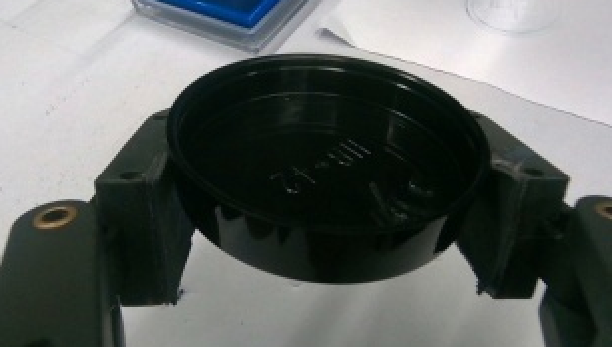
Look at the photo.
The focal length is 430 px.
Operator: Which one's further back, the point at (88, 240) or the point at (553, 56)? Answer in a sentence.
Robot: The point at (553, 56) lies farther out.
Operator: Depth to the point at (244, 154), please. I need it in metres. Answer in a sentence.
Robot: It's 0.105 meters away.
Operator: Check whether the distance from the camera to the point at (212, 314) is below 0.076 meters. (Y/N)
Robot: N
Operator: distance camera the point at (513, 82)
I need it in metres. Tell me briefly.
Robot: 0.180 meters, roughly.
Operator: What's the z-distance of the point at (266, 76) from the camera? I need it in metres. Tell me briefly.
Robot: Roughly 0.111 meters from the viewpoint.
Operator: Looking at this photo, what's the depth of the point at (172, 196)? I need it in metres. Tell me briefly.
Robot: Roughly 0.084 meters.
Operator: What's the spatial distance between the point at (553, 56) and the point at (212, 314)? I need it in metres. Answer in a sentence.
Robot: I get 0.171 meters.
Operator: Straight-line distance, the point at (244, 154) to the point at (266, 76)? I need it in metres. Answer in a sentence.
Robot: They're about 0.022 meters apart.
